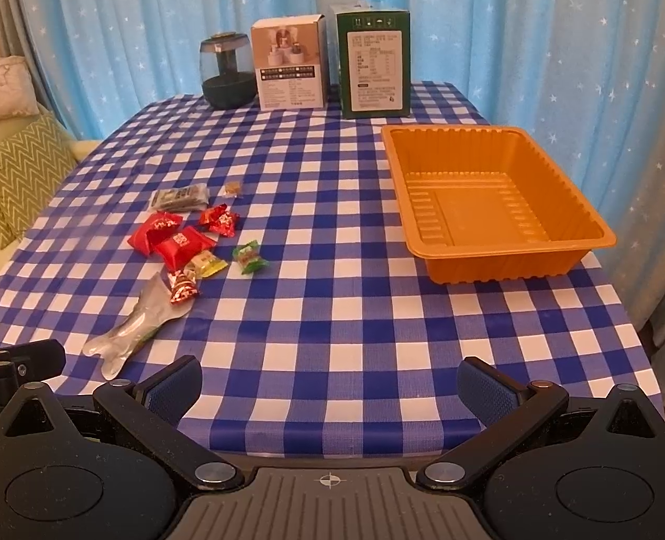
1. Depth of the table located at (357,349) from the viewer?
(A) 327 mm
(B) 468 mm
(A) 327 mm
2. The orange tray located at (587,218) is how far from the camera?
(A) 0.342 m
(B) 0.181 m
(A) 0.342 m
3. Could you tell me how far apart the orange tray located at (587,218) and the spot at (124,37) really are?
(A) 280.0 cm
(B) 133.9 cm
(B) 133.9 cm
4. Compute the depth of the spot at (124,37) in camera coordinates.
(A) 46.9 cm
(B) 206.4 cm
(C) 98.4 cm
(C) 98.4 cm
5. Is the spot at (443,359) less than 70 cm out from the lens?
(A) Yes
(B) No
(A) Yes
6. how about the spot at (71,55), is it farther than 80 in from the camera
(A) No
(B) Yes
(A) No
